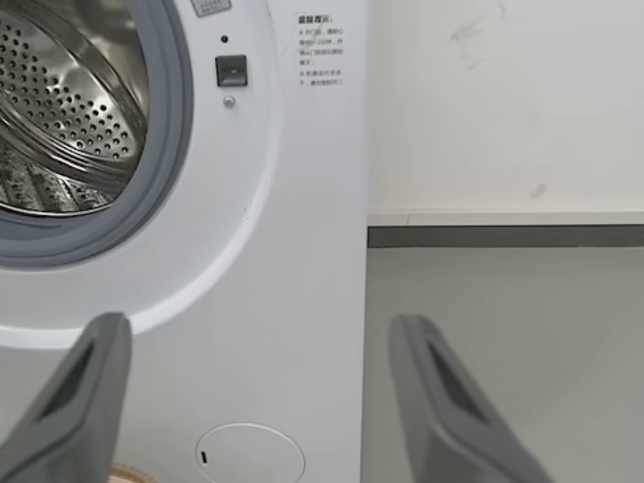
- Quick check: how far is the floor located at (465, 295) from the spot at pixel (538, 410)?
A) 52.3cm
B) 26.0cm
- B) 26.0cm
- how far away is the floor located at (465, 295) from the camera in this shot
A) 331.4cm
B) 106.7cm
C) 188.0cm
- B) 106.7cm
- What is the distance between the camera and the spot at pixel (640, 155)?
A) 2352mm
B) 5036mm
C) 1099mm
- C) 1099mm
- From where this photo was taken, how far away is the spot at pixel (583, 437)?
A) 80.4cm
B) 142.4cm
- A) 80.4cm
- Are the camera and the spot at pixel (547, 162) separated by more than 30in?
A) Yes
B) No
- A) Yes
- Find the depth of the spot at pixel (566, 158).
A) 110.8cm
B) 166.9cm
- A) 110.8cm
